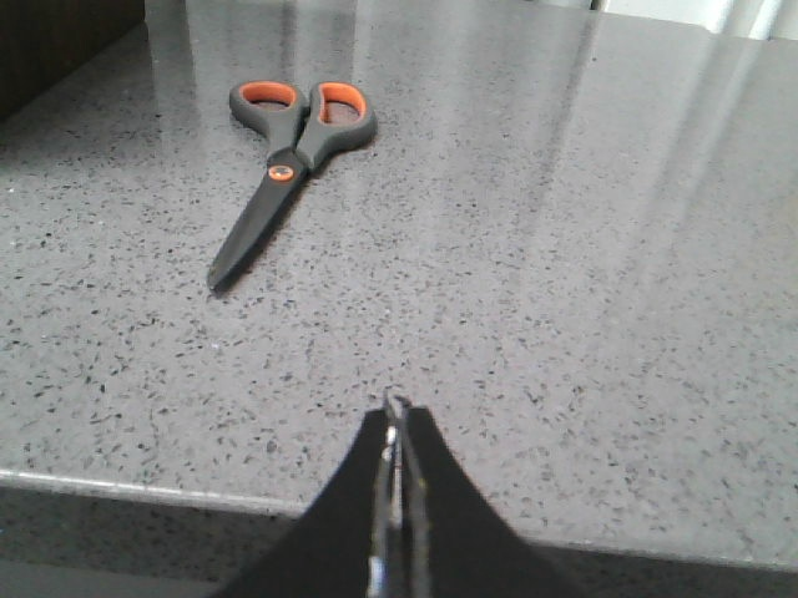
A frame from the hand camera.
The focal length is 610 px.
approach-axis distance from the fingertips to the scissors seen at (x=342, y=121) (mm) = 204
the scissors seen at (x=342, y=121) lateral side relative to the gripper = left
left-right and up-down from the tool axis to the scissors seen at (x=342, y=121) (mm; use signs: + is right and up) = -27, 42
